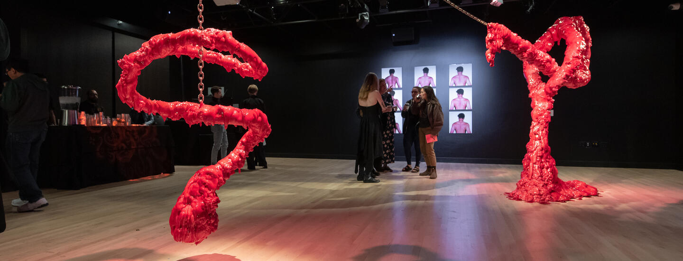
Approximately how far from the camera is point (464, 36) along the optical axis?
7.79 m

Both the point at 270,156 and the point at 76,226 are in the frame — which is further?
the point at 270,156

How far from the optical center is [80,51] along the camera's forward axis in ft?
23.3

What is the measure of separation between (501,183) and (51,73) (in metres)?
7.51

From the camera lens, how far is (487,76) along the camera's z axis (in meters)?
7.63

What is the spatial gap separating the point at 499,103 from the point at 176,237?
706cm

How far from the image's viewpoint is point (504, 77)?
24.7 ft

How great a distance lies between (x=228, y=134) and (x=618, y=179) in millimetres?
6504

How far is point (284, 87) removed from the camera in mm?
9273

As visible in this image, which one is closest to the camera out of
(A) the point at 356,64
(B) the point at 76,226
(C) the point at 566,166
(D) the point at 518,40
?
(B) the point at 76,226

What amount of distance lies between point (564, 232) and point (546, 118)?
1.62 metres

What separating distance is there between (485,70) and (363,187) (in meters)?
4.34

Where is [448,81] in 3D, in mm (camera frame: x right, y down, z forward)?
(2246, -1026, 7883)

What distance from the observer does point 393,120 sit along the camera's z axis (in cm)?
617

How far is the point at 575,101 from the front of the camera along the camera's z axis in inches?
281

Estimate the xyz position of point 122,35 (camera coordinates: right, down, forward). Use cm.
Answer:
(-465, -202, 800)

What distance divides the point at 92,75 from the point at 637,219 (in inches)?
339

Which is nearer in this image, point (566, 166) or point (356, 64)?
point (566, 166)

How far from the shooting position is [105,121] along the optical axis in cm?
517

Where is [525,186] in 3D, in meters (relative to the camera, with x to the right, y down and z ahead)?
(1.97, 0.60, 4.03)

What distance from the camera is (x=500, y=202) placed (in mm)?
3807

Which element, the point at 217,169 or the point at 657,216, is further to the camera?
the point at 657,216

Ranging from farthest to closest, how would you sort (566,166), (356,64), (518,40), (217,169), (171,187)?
(356,64) → (566,166) → (171,187) → (518,40) → (217,169)
